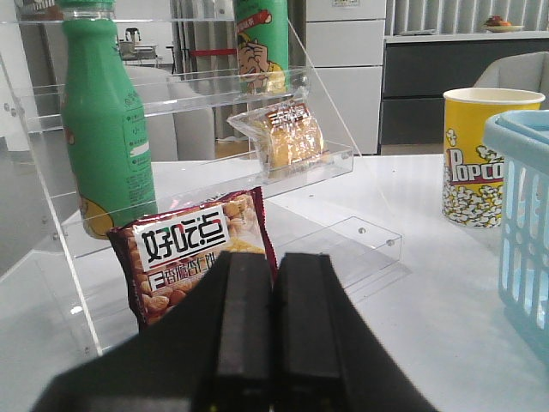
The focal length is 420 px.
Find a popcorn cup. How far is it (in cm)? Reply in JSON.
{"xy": [480, 154], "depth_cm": 54.6}
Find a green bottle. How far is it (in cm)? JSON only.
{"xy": [107, 138], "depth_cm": 34.1}
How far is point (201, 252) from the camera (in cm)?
36.0
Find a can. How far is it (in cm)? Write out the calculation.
Position in the image: (262, 47)
Opposite edges: (237, 47), (287, 45)
Apparent size = sqrt((287 - 237)^2 + (47 - 45)^2) = 50 px
Physical size: about 6.1 cm
Distance = focal length * physical size / apparent size = 420 * 6.1 / 50 = 51.2 cm
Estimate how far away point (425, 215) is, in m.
0.63
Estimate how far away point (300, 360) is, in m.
0.07
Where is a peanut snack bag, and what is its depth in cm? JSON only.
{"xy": [193, 249], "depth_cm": 35.7}
